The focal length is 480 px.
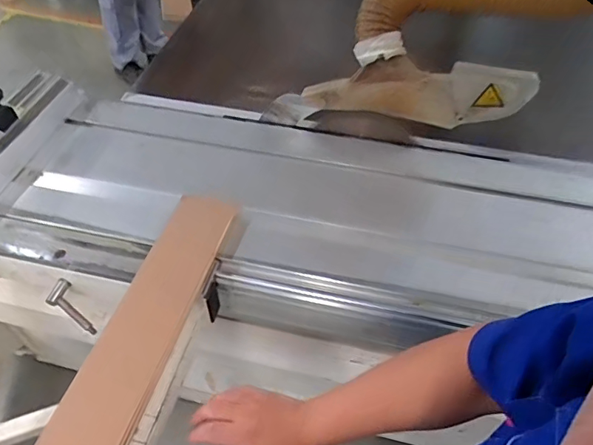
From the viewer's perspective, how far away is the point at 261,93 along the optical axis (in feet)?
3.782

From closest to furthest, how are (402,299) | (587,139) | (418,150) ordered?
(402,299)
(418,150)
(587,139)

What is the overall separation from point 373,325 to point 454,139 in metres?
0.433

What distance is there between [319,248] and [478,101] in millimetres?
397

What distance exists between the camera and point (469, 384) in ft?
1.608

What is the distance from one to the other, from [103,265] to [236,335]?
1.090ft

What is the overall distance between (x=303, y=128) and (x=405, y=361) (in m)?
0.647

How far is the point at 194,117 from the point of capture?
1.085 meters

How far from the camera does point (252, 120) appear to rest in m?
1.092

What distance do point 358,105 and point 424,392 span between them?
60.8cm

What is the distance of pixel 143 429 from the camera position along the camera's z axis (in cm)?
68.3

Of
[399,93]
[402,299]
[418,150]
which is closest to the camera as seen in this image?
[402,299]

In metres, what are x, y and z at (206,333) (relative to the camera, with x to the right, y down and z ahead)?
(-0.191, 0.235, 1.030)

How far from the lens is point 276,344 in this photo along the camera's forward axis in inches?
40.20

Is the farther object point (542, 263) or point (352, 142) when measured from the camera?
point (352, 142)

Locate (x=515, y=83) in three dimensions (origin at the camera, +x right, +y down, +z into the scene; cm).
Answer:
(39.4, -25.1, 87.0)

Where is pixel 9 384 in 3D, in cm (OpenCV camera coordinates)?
(-89.5, 50.5, 151.2)

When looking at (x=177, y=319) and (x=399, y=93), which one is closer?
(x=177, y=319)

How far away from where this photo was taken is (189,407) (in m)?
1.518

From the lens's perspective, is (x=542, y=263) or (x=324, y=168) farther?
(x=324, y=168)

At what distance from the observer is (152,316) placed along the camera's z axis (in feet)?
2.567

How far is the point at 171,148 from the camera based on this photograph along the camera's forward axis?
1.058 m

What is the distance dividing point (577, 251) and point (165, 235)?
72.4 centimetres
